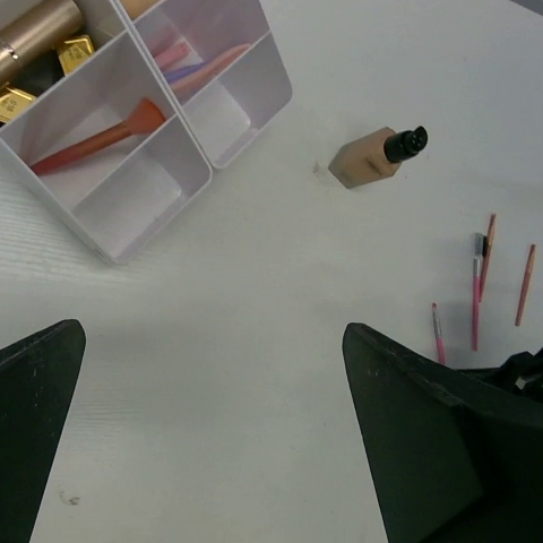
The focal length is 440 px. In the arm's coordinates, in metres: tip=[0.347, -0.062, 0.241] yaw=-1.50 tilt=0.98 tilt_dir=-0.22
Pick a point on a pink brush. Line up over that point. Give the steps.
Pink brush: pixel (187, 84)
Where the gripper would land: (112, 309)
Offset right in the image ≈ 0.045 m
Offset up in the image ≈ 0.171 m
Image right, in the arm's axes = (cos(yaw), sin(yaw)) = (cos(-1.50), sin(-1.50)) = (0.071, -0.997)
Image up, in the arm's axes = (-sin(yaw), cos(yaw)) = (0.997, 0.071)
Move = offset right * image right + offset up * image up = 0.045 * (0.071, -0.997) + 0.171 * (0.997, 0.071) = (0.174, -0.033) m
New position = tip + move = (0.347, -0.062) + (0.174, -0.033) = (0.521, -0.095) m
Length of the move = sqrt(0.174^2 + (-0.033)^2) = 0.177 m
Already lined up (within 0.02 m)? 0.177 >= 0.02, so no
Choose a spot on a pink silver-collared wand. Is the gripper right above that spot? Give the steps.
Pink silver-collared wand: pixel (436, 319)
Where the gripper would land: (112, 309)
Offset right in the image ≈ 0.341 m
Offset up in the image ≈ -0.014 m
Image right, in the arm's axes = (cos(yaw), sin(yaw)) = (cos(-1.50), sin(-1.50)) = (0.071, -0.997)
Image up, in the arm's axes = (-sin(yaw), cos(yaw)) = (0.997, 0.071)
Move = offset right * image right + offset up * image up = 0.341 * (0.071, -0.997) + (-0.014) * (0.997, 0.071) = (0.010, -0.341) m
New position = tip + move = (0.347, -0.062) + (0.010, -0.341) = (0.357, -0.403) m
Length of the move = sqrt(0.010^2 + (-0.341)^2) = 0.341 m
Lined up (within 0.02 m)? 0.341 >= 0.02, so no
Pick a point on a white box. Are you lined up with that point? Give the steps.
White box: pixel (117, 197)
Where the gripper would land: (112, 309)
Offset right in the image ≈ 0.000 m
Offset up in the image ≈ 0.088 m
Image right, in the arm's axes = (cos(yaw), sin(yaw)) = (cos(-1.50), sin(-1.50)) = (0.071, -0.997)
Image up, in the arm's axes = (-sin(yaw), cos(yaw)) = (0.997, 0.071)
Move = offset right * image right + offset up * image up = 0.000 * (0.071, -0.997) + 0.088 * (0.997, 0.071) = (0.088, 0.006) m
New position = tip + move = (0.347, -0.062) + (0.088, 0.006) = (0.435, -0.056) m
Length of the move = sqrt(0.088^2 + 0.006^2) = 0.088 m
Lined up (within 0.02 m)? 0.088 >= 0.02, so no
